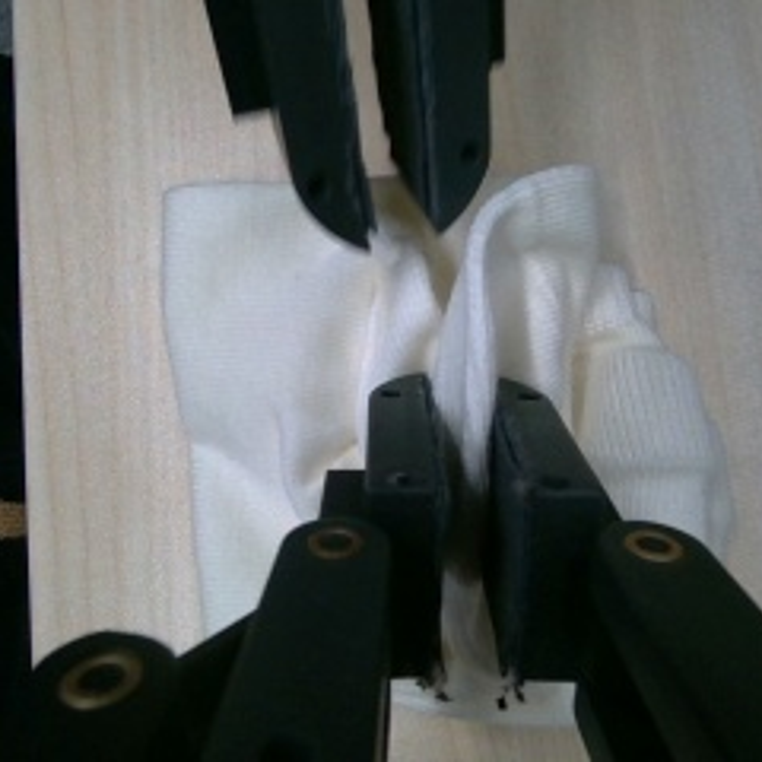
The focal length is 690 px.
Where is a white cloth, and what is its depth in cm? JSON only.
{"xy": [303, 322], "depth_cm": 10.3}
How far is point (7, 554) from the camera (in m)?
0.23
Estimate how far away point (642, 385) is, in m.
0.10
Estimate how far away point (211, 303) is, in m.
0.11
